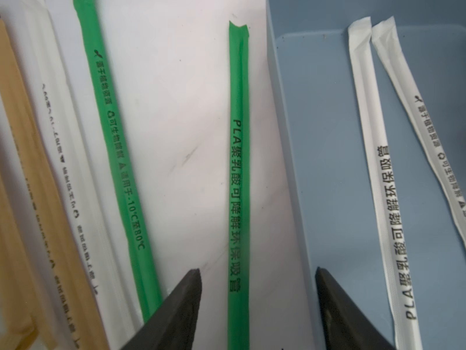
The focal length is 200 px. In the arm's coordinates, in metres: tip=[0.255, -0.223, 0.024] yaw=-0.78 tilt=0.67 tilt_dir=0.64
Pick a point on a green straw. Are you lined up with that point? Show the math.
Green straw: pixel (149, 292)
Going straight down, the gripper lands at: (256, 273)
Error right in the picture ≈ -0.055 m
Error up in the picture ≈ -0.005 m
Picture right, in the arm's axes = (cos(yaw), sin(yaw)) = (cos(-0.78), sin(-0.78)) = (0.711, -0.703)
Picture up, in the arm's axes = (-sin(yaw), cos(yaw)) = (0.703, 0.711)
Move = error right · picture right + error up · picture up = -0.055 · (0.711, -0.703) + (-0.005) · (0.703, 0.711) = (-0.043, 0.035) m
Target = tip + move = (0.255, -0.223) + (-0.043, 0.035) = (0.212, -0.188) m
Distance to move = √((-0.043)² + 0.035²) = 0.055 m
Lined up (within 0.02 m)? 0.055 ≥ 0.02, so no
